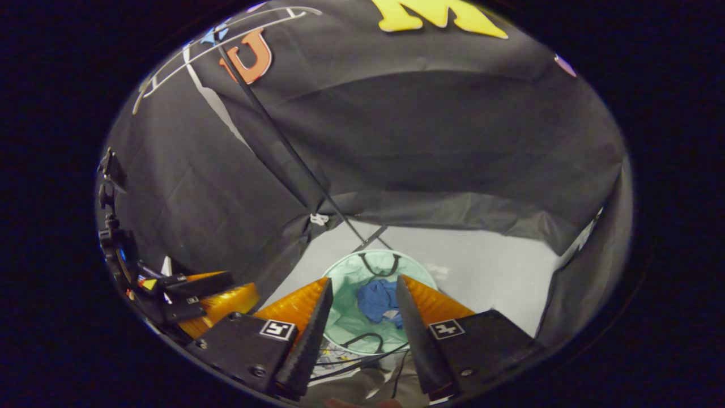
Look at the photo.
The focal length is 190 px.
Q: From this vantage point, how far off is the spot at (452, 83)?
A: 314 mm.
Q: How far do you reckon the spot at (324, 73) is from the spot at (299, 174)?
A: 581 mm.
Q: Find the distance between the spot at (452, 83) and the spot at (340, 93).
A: 318 mm.
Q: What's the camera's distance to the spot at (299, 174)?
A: 855 mm.
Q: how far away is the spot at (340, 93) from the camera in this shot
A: 429 mm.
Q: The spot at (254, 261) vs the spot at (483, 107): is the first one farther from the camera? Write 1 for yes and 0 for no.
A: 1
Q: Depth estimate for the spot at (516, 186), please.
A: 580 mm.
